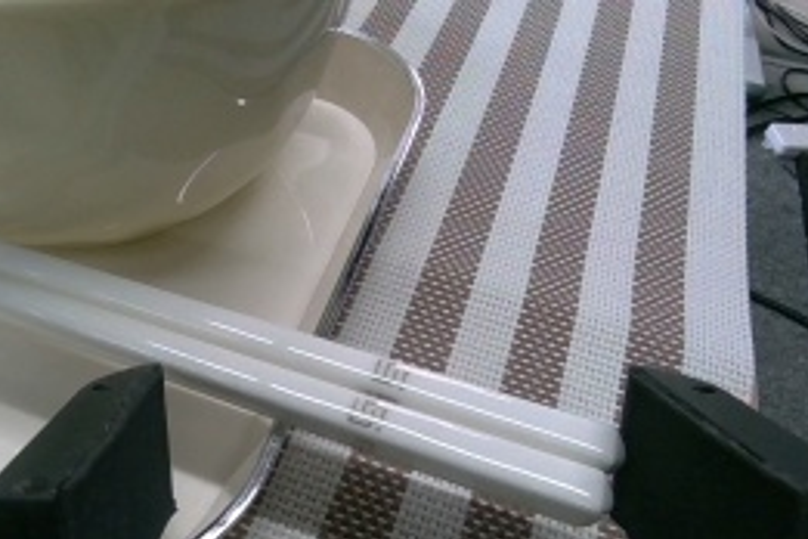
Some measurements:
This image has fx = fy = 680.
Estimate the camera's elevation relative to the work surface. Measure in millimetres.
108 millimeters
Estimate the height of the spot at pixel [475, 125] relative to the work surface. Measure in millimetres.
0 millimeters
